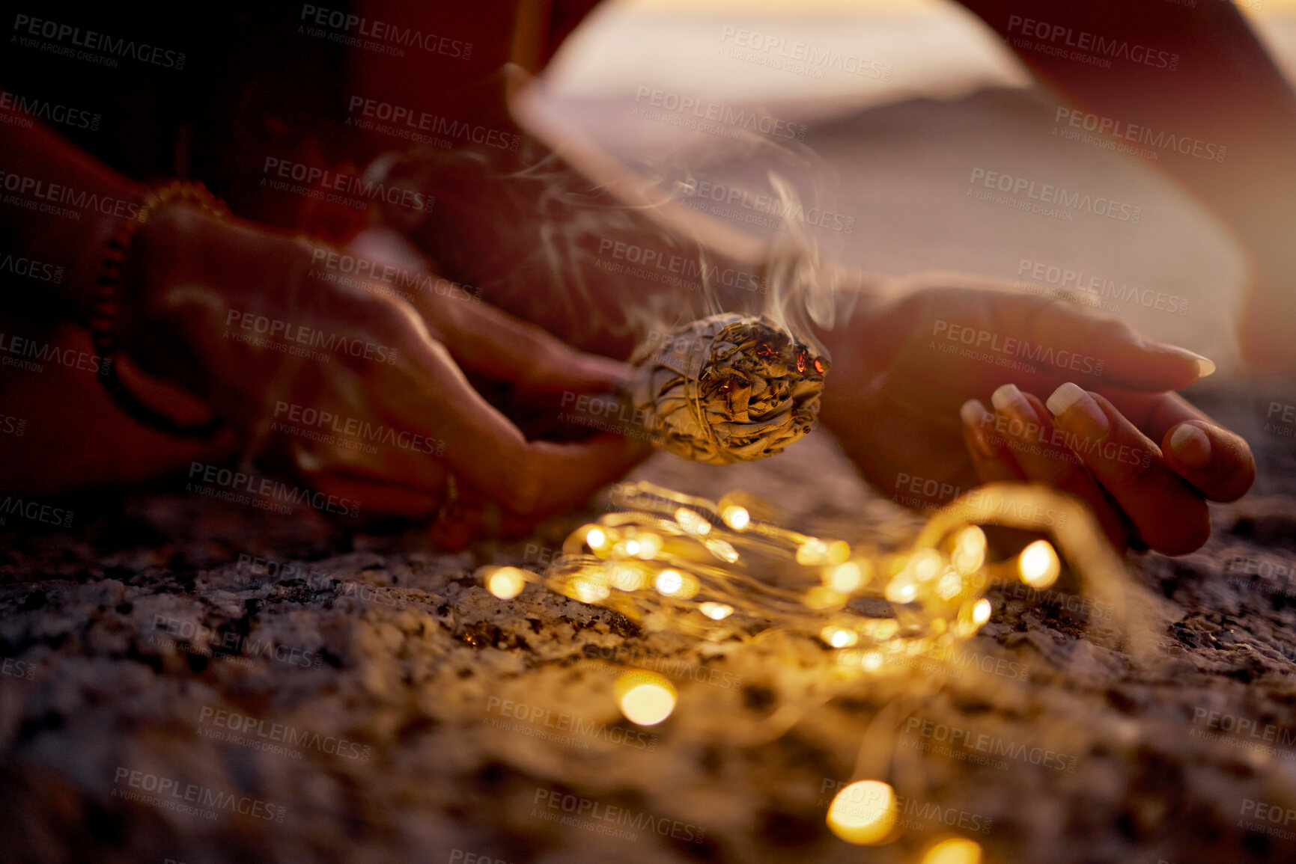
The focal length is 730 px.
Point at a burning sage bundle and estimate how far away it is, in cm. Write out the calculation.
Location: (728, 389)
Edge pixels: (627, 394), (822, 386)
Size in pixels = √((822 − 627)² + (394 − 386)²) = 195 px
Actual size ≈ 4.9 cm
Depth = focal length × actual size / size in pixels = 730 × 4.9 / 195 = 18.3 cm
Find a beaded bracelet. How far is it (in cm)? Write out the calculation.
Location: (109, 307)
Edge pixels: (132, 416), (153, 188)
Size in pixels = √((153 − 132)² + (416 − 188)²) = 229 px
Actual size ≈ 6.3 cm
Depth = focal length × actual size / size in pixels = 730 × 6.3 / 229 = 20.1 cm
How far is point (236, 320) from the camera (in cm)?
19.4
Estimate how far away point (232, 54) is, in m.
0.263
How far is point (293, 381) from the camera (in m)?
0.195
